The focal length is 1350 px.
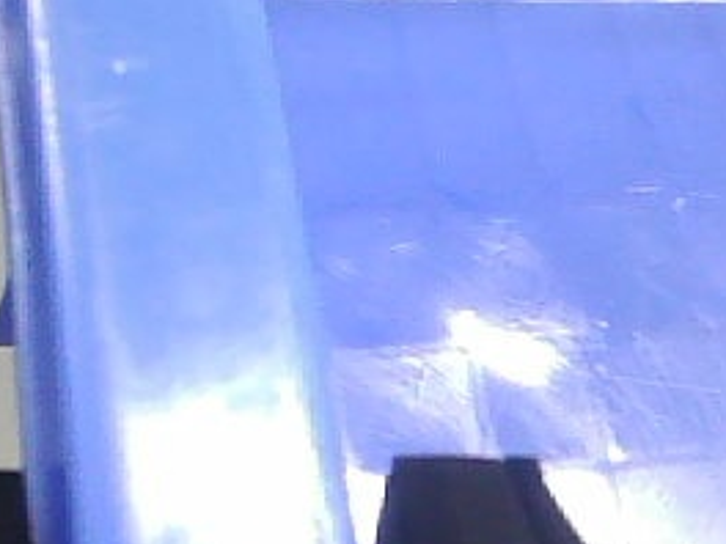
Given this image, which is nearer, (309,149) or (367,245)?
(367,245)

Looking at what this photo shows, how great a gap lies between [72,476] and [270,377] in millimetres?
16

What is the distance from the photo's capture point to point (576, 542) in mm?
96

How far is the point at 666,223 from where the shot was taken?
32.2cm

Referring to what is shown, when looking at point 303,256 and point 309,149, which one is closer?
point 303,256

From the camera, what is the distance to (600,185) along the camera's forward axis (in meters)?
0.319

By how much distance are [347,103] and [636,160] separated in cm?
6.8

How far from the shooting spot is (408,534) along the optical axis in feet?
0.315

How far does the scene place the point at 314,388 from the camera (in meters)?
0.100

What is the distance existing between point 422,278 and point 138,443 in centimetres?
20.6

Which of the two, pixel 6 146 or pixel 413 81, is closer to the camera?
pixel 6 146

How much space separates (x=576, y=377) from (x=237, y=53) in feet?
0.664

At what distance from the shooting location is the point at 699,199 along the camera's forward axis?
1.077 feet

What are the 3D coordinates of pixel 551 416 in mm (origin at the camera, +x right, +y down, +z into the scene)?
(39, 30, 299)

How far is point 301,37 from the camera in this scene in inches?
12.31

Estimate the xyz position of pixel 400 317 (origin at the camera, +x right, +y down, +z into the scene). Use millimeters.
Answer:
(8, 10, 293)

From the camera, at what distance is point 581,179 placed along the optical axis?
318mm

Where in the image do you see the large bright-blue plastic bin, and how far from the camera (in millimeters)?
(658, 240), 320 millimeters
